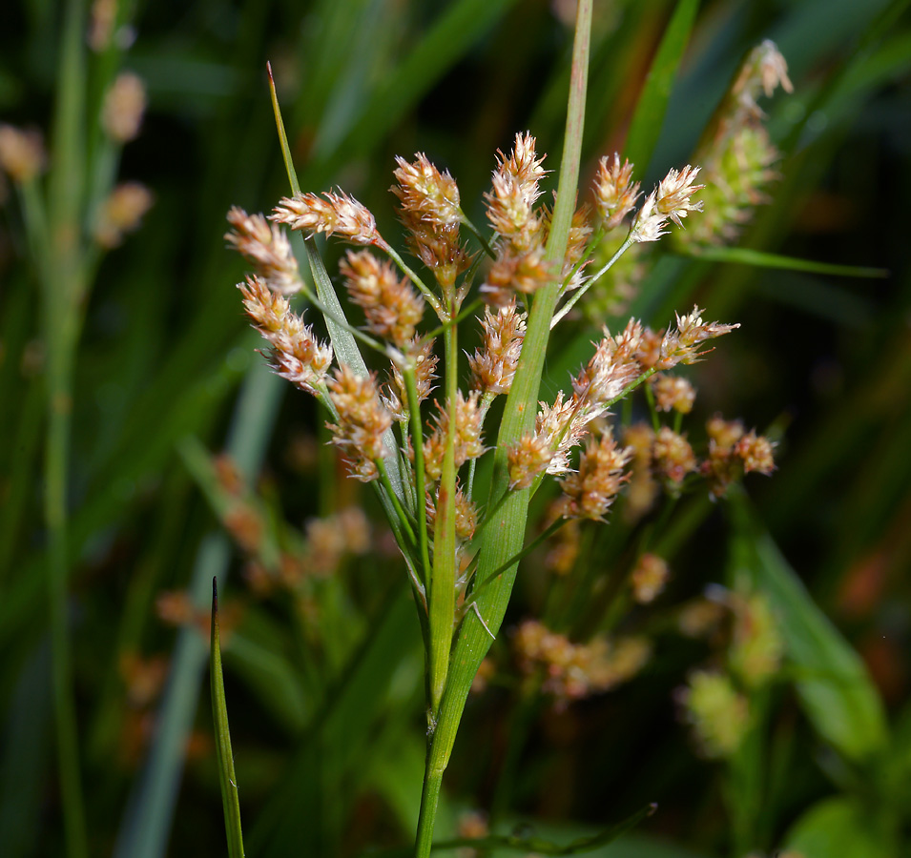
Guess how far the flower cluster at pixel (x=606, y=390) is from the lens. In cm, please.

about 10.2cm

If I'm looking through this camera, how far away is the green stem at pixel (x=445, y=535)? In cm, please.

about 9.5cm

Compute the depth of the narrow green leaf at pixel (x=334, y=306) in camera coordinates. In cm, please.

about 10.7cm

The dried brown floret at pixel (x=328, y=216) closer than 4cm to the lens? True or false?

false

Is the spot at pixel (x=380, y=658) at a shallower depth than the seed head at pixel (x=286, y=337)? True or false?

false

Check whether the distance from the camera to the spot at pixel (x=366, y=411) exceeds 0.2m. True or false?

false

